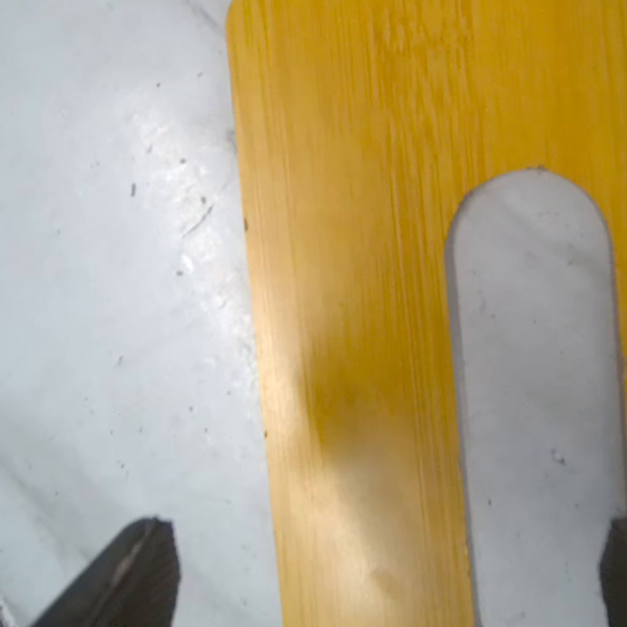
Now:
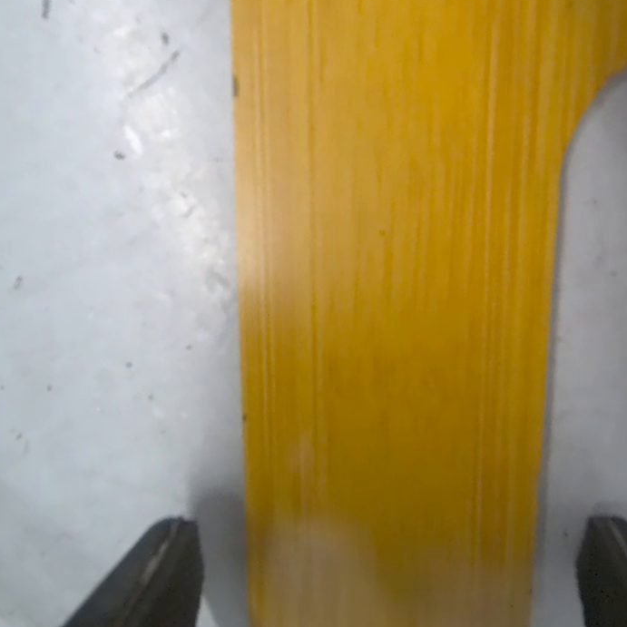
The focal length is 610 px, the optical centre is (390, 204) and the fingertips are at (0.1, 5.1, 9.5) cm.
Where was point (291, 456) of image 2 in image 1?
[298, 457]
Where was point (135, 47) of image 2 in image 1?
[186, 207]
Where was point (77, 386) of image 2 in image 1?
[158, 426]
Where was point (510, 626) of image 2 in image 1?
[456, 571]
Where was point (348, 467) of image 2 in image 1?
[334, 464]
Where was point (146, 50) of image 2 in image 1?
[192, 208]
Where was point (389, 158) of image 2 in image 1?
[340, 257]
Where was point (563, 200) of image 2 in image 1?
[451, 272]
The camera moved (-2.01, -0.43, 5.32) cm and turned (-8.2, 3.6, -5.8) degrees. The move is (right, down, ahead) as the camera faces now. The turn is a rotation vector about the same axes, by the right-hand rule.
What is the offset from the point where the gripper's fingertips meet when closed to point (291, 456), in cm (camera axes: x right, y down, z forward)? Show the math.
Match in image 1: (298, 457)
Lens distortion: small, but non-square pixels can throw off triangulation
Depth by eye ≈ 9.4 cm
Right of the camera ≈ -1.5 cm
Down from the camera ≈ 3.6 cm
Offset = (right, down, depth) - fingertips = (-1.5, 3.6, 9.4) - (0.1, 5.1, 9.5) = (-1.6, -1.5, -0.1) cm
If I closed now, would that point be between the fingertips? maybe
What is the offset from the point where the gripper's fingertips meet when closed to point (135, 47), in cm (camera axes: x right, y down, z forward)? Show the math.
Match in image 1: (186, 207)
Lens distortion: small, but non-square pixels can throw off triangulation
Depth by eye ≈ 8.7 cm
Right of the camera = (x - centre x) * depth / focal length = (135 - 390) * 8.7 / 610 = -3.6 cm
Down from the camera = (y - centre y) * depth / focal length = (47 - 204) * 8.7 / 610 = -2.2 cm
Offset = (right, down, depth) - fingertips = (-3.6, -2.2, 8.7) - (0.1, 5.1, 9.5) = (-3.7, -7.3, -0.8) cm
If I closed now, would that point be between the fingertips? no
